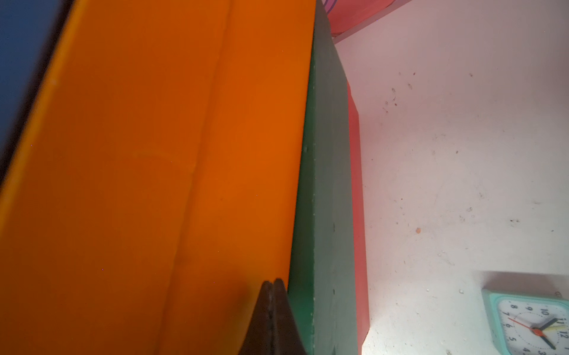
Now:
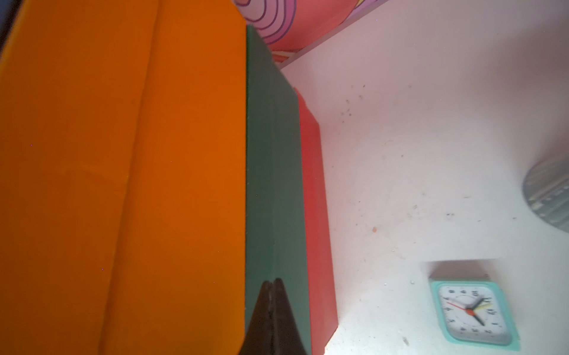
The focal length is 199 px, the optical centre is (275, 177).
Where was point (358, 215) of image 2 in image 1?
[399, 213]
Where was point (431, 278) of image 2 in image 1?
[487, 289]
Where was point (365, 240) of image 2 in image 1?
[406, 240]
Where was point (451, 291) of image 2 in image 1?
[513, 306]
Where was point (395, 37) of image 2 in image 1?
[455, 21]
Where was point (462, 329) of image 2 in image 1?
[526, 350]
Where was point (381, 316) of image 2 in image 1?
[421, 324]
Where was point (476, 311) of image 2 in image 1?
[545, 332]
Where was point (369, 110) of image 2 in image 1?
[418, 101]
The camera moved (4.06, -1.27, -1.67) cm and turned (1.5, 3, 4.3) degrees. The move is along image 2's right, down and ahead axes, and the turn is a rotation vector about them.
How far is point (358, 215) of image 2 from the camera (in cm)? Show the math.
Same point in image 1: (399, 213)
Lens distortion: small
With the camera's turn undone = (399, 213) rotated by (-1.5, -3, -4.3) degrees = (388, 208)
Shift in x = 388 - 358 = 30 px
Pixels from centre = 388 - 275 = 113 px
Depth = (focal length · move right - pixels from centre · move ahead) / shift = (199 · 4.06 - 113 · (-1.67)) / 30 = (807.94 - (-188.71)) / 30 = 996.65 / 30 = 33.2 cm
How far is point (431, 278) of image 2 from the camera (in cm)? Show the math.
Same point in image 1: (487, 289)
Lens distortion: small, but non-square pixels can throw off triangulation
Depth by eye ≈ 26.5 cm
